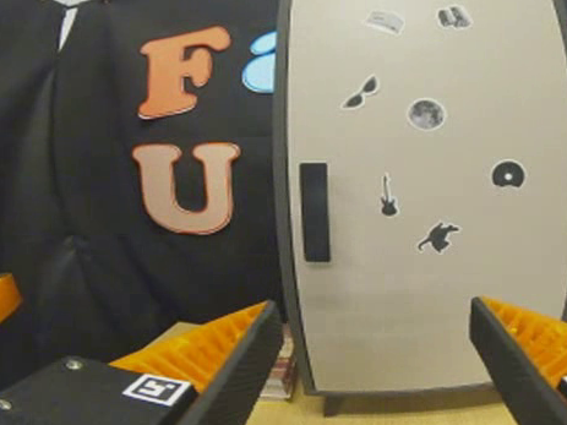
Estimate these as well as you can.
The distance of the surface at 224,96 from the surface at 566,375 is about 100.1 centimetres.
The distance of the surface at 136,185 from the surface at 156,397 is about 107.3 centimetres.
The distance of the surface at 506,179 from the surface at 500,110 is about 9.6 centimetres.
Ranking the surface at 136,185 and the surface at 156,397 by depth, the farther comes out as the surface at 136,185.
The photo places the surface at 184,403 at a depth of 8.0 centimetres.
Comparing the surface at 500,110 with the surface at 224,96, the object at greater depth is the surface at 224,96.
From the lens, the surface at 566,375 is about 6.9 centimetres away.
